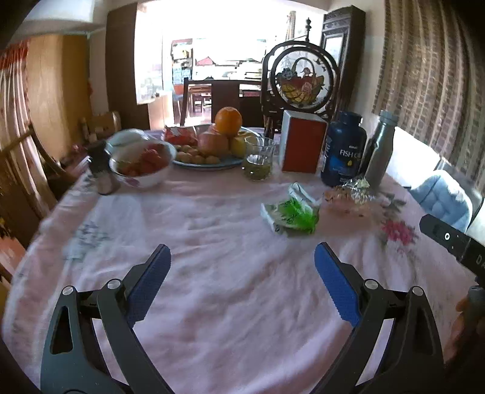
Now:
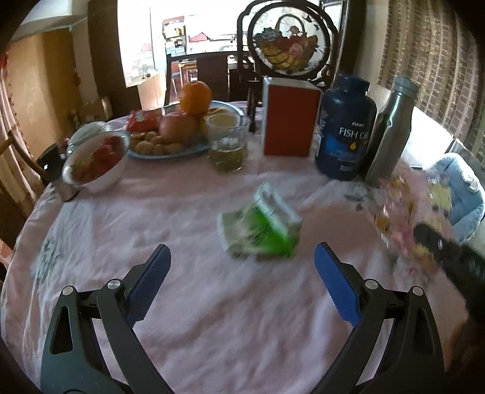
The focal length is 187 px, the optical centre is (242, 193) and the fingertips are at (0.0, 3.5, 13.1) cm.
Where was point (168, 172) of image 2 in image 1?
[208, 178]
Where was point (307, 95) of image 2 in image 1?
[317, 126]
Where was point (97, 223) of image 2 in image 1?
[147, 211]
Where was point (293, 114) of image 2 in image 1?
[306, 140]
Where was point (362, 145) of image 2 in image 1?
[356, 162]
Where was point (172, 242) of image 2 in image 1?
[222, 226]
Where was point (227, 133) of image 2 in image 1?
[258, 151]
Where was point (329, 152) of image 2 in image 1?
[332, 168]
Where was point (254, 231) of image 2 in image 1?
[285, 216]
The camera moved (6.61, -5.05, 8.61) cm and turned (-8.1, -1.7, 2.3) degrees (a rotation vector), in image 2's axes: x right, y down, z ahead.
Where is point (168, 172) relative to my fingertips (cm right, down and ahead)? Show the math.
In image 1: (208, 178)
Lens distortion: too large to triangulate
Depth ≈ 31.2 cm
Right of the camera ≈ -13.2 cm
Down from the camera ≈ -3.8 cm
Offset = (right, down, depth) - fingertips = (-13.2, -3.8, 31.2) - (0.0, 3.5, 13.1) = (-13.2, -7.3, 18.1) cm
Between the fingers? no
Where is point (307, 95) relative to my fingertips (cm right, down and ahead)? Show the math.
In image 1: (317, 126)
Lens distortion: too large to triangulate
Depth ≈ 26.2 cm
Right of the camera ≈ 10.6 cm
Down from the camera ≈ -16.1 cm
Offset = (right, down, depth) - fingertips = (10.6, -16.1, 26.2) - (0.0, 3.5, 13.1) = (10.6, -19.6, 13.1) cm
Between the fingers? no
